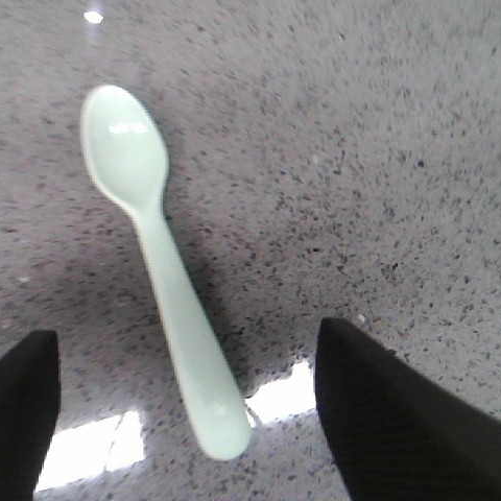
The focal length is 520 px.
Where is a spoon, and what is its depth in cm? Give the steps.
Position in the image: (161, 267)
Edges: (100, 85), (235, 457)
Apparent span = sqrt((235 - 100)^2 + (457 - 85)^2) = 396 px
Actual span: about 16.4 cm
Depth = focal length * actual span / apparent span = 520 * 16.4 / 396 = 21.5 cm
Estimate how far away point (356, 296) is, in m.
0.226
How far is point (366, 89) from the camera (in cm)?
24.1
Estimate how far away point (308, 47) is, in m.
0.243
